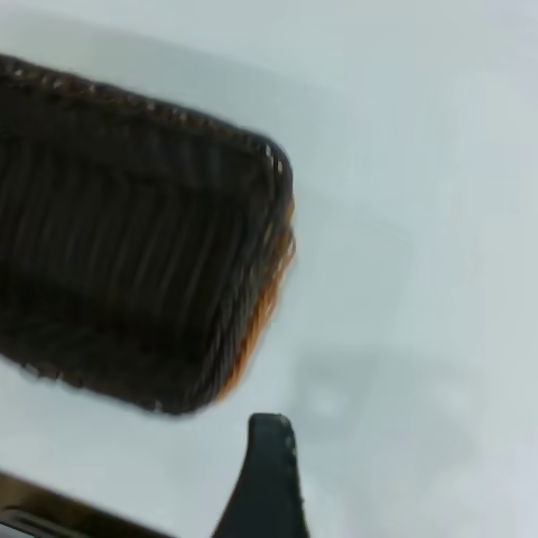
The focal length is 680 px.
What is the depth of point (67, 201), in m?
0.59
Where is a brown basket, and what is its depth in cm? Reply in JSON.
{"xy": [91, 230], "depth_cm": 58.1}
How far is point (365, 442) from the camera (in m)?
0.55
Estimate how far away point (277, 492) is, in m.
0.10
